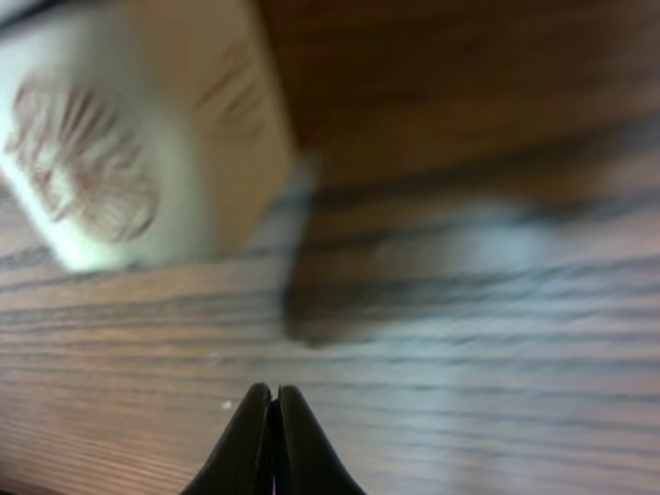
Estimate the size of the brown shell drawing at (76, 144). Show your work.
True size ≈ 2.1 cm
Opposite edges: (31, 76), (137, 235)
Size in the image = √((137 - 31)² + (235 - 76)²) = 191 px
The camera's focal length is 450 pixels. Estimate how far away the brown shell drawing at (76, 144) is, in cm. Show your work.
Depth = focal length · true size / size in the image = 450 · 2.1 / 191 = 4.9 cm
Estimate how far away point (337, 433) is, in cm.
12.1
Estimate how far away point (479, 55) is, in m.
0.06
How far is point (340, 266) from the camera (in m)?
0.09
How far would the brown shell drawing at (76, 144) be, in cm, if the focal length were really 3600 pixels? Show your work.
Depth = focal length · true size / size in the image = 3600 · 2.1 / 191 = 39.6 cm
